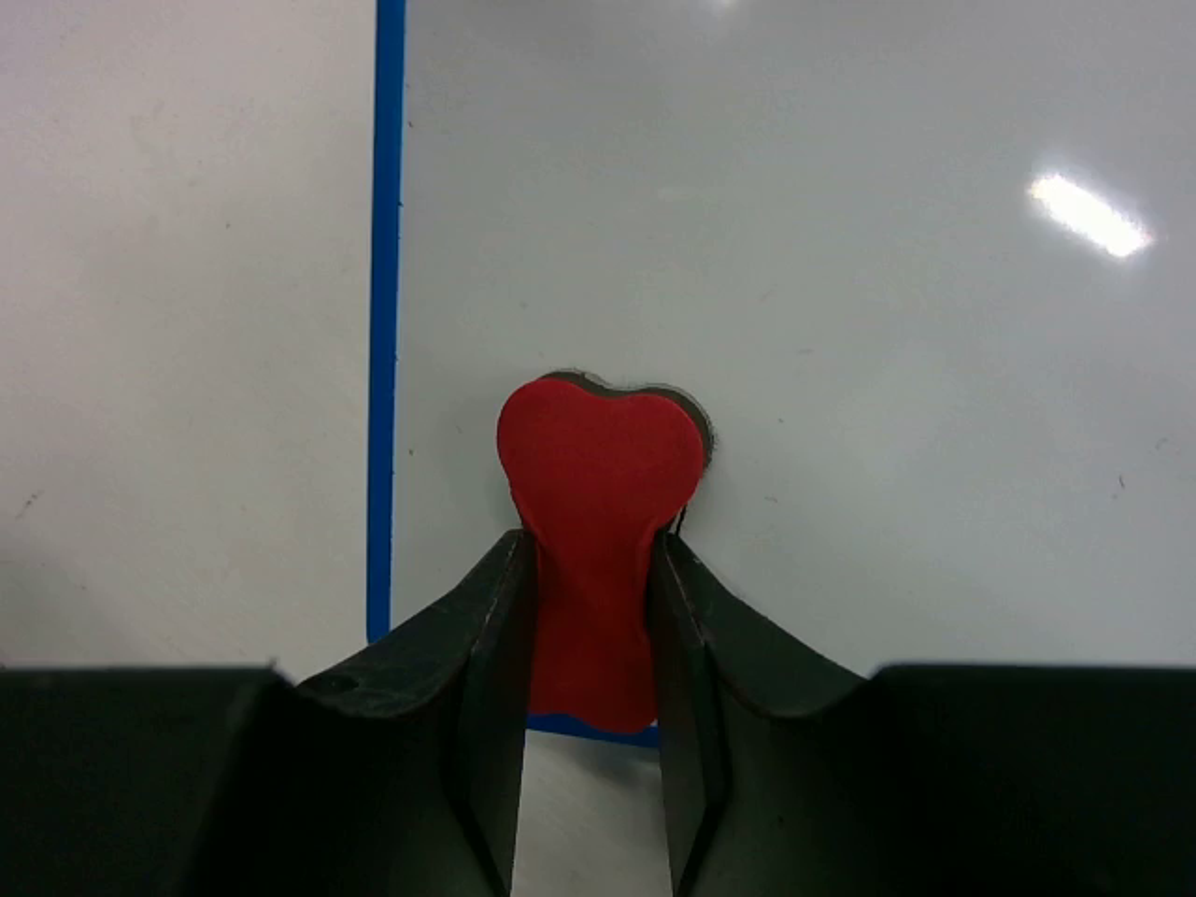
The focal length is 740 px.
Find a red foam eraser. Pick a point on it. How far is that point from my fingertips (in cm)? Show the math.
Where the fingertips would meet: at (579, 538), depth ≈ 14.9 cm
Red foam eraser: at (604, 462), depth ≈ 13.2 cm
Ahead = object depth − fingertip depth = 13.2 − 14.9 = -1.7 cm
Right of the fingertips ≈ 0.5 cm
Down from the fingertips ≈ -1.6 cm
Total distance = √(ahead² + right² + down²) = √((-1.7)² + 0.5² + (-1.6)²) = 2.4 cm
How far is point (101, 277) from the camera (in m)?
0.25
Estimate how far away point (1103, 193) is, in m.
0.13
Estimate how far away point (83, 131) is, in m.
0.27
